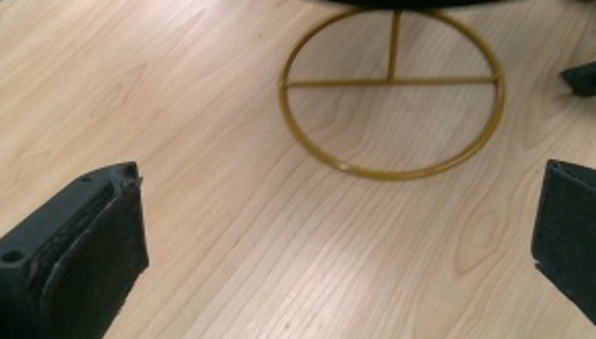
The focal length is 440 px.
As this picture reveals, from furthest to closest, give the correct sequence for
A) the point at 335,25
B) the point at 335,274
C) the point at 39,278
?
the point at 335,25 → the point at 335,274 → the point at 39,278

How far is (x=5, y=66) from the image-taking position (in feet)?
1.220

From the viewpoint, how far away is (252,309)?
0.842 feet

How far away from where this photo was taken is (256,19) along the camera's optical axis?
1.196 feet

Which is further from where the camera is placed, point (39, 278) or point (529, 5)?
point (529, 5)

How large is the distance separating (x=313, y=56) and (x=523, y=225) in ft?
0.615

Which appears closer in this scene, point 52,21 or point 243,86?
point 243,86

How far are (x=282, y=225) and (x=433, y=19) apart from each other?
0.202 metres

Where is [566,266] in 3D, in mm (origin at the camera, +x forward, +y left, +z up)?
(88, -53, -19)

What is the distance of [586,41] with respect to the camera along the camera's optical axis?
0.318m

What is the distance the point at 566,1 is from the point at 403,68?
0.462ft

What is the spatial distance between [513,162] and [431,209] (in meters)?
0.062

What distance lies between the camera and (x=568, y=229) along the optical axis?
0.284ft

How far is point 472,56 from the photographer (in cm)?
32.4

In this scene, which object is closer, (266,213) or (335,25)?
(266,213)

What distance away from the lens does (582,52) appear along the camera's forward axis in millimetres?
315

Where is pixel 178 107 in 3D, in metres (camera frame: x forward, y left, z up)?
(0.331, 0.090, 0.047)

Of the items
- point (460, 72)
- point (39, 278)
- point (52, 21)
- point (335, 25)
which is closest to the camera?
point (39, 278)

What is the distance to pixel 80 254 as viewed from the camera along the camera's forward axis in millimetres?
70

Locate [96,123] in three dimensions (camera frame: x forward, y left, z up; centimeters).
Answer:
(33.2, 15.3, 3.5)

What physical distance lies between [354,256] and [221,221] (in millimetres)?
86

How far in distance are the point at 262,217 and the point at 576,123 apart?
8.39 inches

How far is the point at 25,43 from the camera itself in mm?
382
